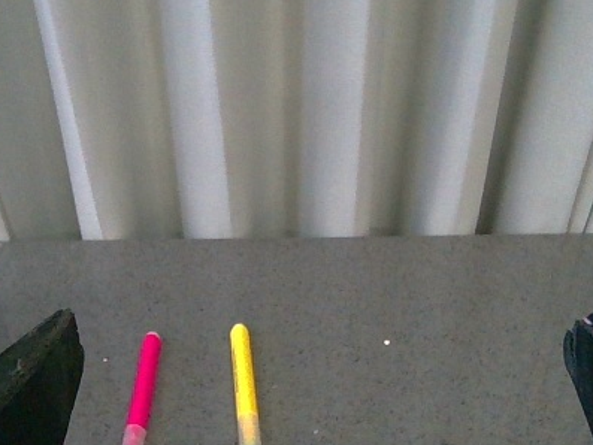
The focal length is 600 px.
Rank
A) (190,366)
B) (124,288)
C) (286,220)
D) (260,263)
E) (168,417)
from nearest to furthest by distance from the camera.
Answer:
(168,417) → (190,366) → (124,288) → (260,263) → (286,220)

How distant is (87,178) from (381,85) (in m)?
0.32

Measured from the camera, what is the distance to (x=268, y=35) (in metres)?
0.60

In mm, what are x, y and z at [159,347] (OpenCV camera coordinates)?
(-116, 105, 501)

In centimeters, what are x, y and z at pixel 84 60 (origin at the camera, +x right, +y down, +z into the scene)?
(-20.3, -15.5, 55.1)

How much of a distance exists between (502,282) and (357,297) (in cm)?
14.7

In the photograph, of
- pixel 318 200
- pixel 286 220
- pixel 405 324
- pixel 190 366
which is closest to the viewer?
pixel 190 366

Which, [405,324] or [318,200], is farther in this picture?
[318,200]

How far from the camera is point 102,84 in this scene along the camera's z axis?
583 mm

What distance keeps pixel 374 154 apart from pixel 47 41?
1.127ft

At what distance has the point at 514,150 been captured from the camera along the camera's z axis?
0.66m

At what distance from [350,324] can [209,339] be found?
0.414 ft

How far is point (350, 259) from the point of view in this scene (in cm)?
63.4

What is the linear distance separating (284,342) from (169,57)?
0.30m

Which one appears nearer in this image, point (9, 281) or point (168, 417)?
point (168, 417)

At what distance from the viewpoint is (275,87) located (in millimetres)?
637

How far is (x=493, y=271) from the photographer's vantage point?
2.025 feet

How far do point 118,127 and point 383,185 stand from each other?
12.03 inches

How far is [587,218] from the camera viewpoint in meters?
0.69

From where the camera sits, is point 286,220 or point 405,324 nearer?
point 405,324

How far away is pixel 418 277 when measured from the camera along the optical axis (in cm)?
60.9

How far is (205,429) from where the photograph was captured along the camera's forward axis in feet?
1.44

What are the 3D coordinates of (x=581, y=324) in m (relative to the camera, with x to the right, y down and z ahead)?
(0.047, 0.017, 0.100)
